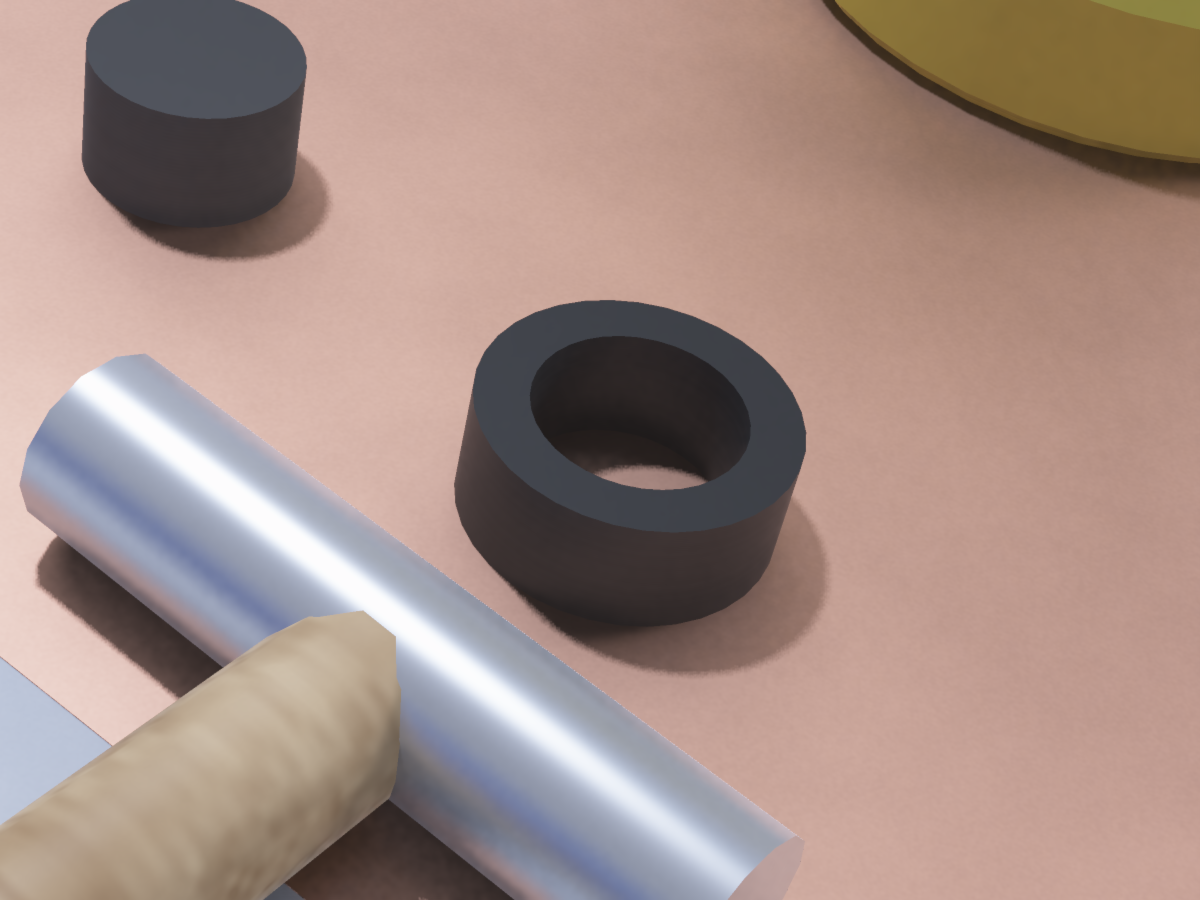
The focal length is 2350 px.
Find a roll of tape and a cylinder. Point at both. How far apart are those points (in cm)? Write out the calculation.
Roll of tape: at (611, 526), depth ≈ 31.6 cm
Cylinder: at (192, 110), depth ≈ 36.2 cm
Offset in the image plane ≈ 9.0 cm
Depth offset = 36.2 - 31.6 = 4.6 cm
Straight-line distance = sqrt(offset in the image plane^2 + depth offset^2) = sqrt(9.0^2 + 4.6^2) = 10.1 cm
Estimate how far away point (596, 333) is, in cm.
34.4
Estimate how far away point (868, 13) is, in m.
0.446
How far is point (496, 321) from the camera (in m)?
0.372
